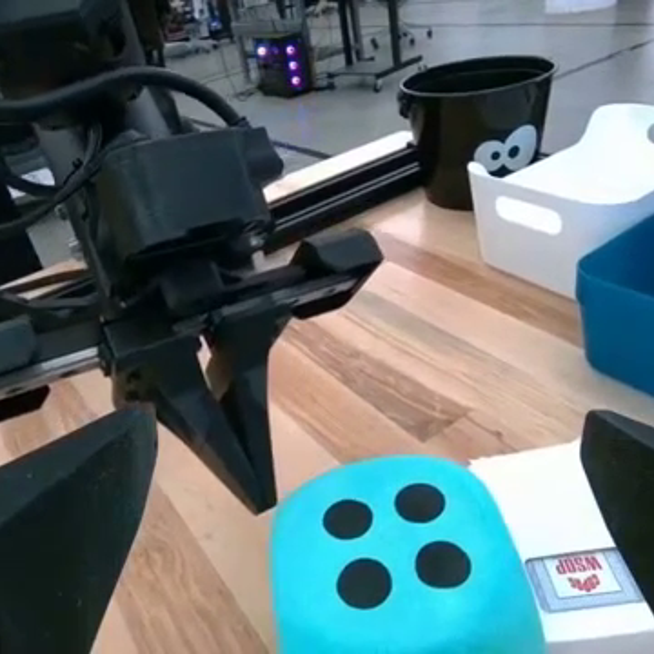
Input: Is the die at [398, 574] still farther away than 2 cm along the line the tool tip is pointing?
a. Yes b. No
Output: a.
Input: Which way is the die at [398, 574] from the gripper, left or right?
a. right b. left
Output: a.
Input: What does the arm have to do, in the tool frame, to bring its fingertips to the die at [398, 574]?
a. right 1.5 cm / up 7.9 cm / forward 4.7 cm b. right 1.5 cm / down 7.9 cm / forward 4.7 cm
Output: b.
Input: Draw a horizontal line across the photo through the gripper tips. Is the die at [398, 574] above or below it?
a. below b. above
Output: a.
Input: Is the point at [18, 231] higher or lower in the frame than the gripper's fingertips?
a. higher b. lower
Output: a.
